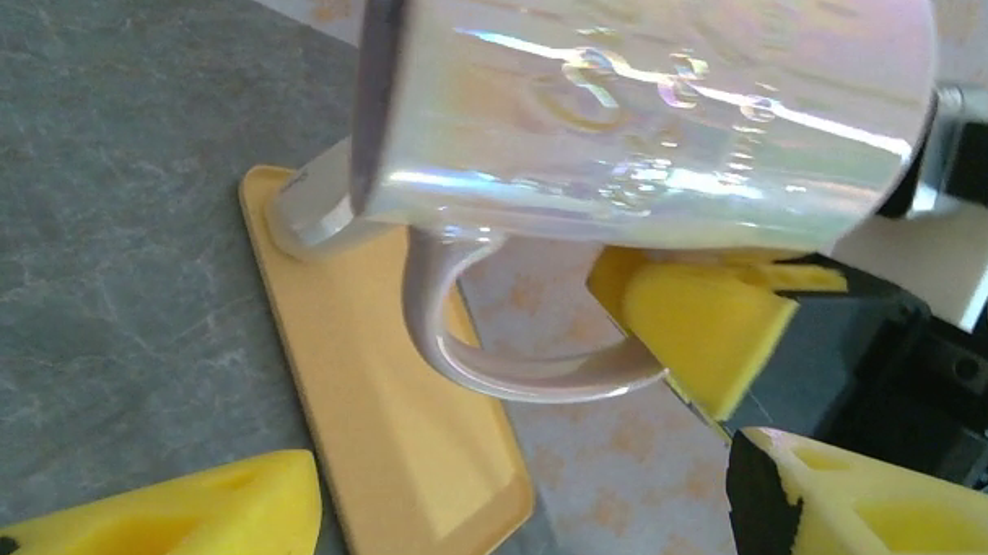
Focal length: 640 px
the mug at <624, 52> from fingertips, gripper axes: Right: 0.017 m; up: 0.051 m; forward: 0.042 m.
